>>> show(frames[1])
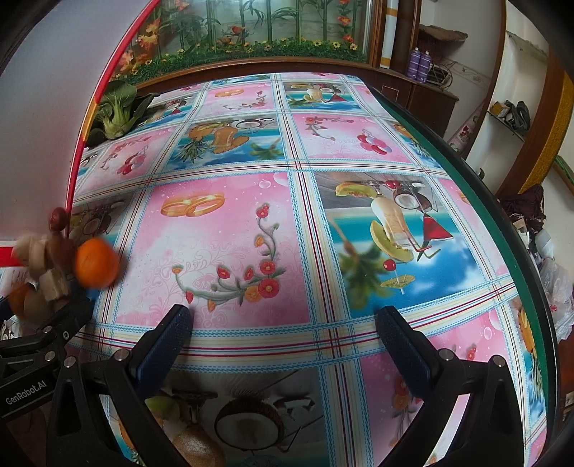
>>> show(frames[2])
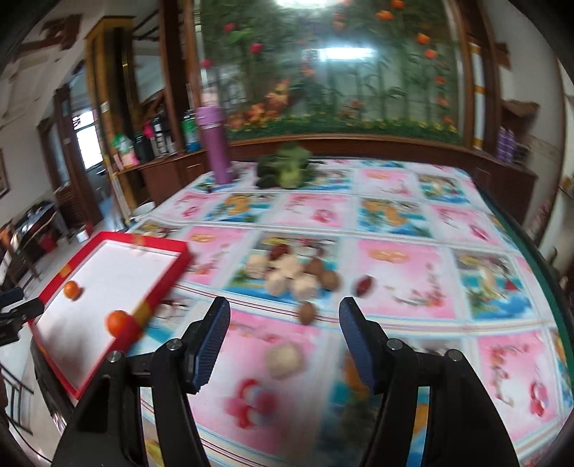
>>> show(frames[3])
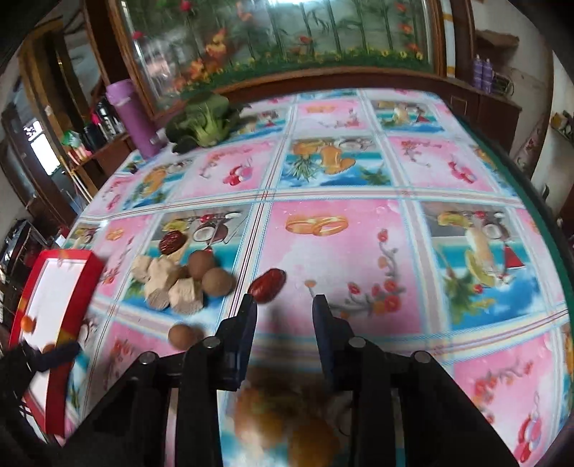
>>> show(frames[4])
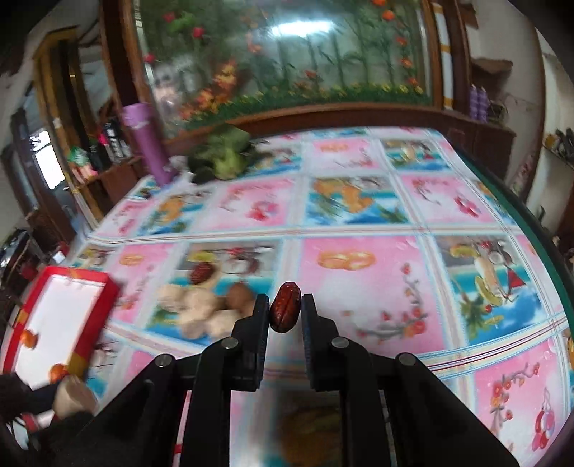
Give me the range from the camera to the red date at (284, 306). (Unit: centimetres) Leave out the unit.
11.4
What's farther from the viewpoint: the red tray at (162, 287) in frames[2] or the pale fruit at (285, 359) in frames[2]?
red tray
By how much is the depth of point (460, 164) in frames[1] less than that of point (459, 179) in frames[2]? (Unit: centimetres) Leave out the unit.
21.9
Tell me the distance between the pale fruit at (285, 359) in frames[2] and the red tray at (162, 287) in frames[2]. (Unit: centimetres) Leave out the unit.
17.5
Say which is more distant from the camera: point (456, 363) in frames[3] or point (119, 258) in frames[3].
point (119, 258) in frames[3]
